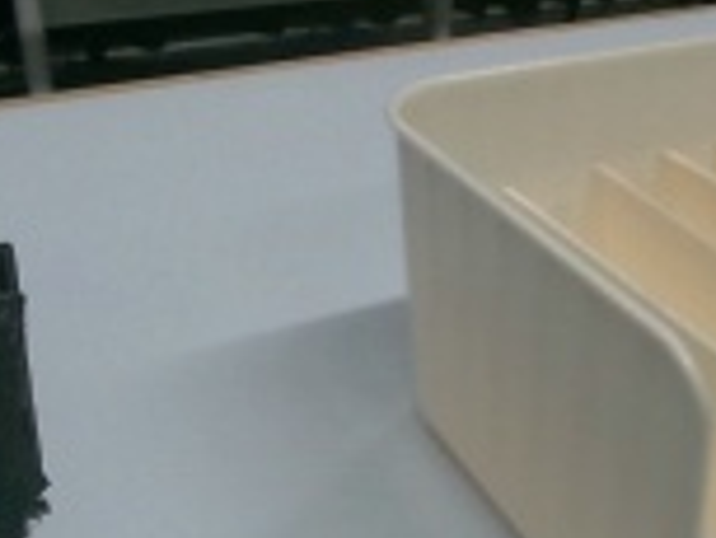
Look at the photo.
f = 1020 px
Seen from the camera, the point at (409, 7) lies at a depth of 80.3 inches.
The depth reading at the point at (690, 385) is 6.3 inches.
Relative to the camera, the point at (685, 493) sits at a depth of 6.7 inches.
